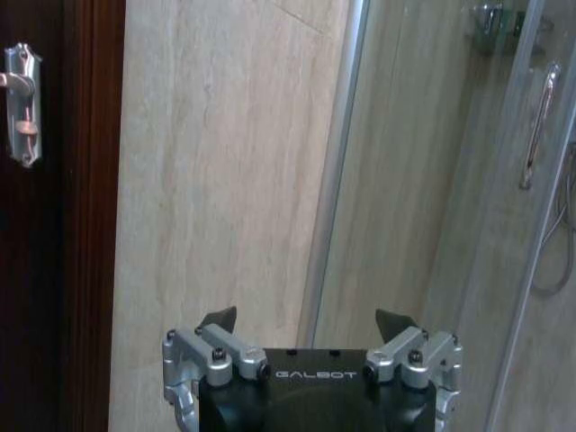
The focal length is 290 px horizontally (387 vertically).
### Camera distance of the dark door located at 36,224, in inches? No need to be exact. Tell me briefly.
Approximately 21 inches.

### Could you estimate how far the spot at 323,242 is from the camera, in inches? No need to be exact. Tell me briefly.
The camera is 32 inches from the spot at 323,242.

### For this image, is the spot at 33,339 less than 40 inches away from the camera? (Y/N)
Y

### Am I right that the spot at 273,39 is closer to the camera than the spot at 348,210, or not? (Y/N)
Y

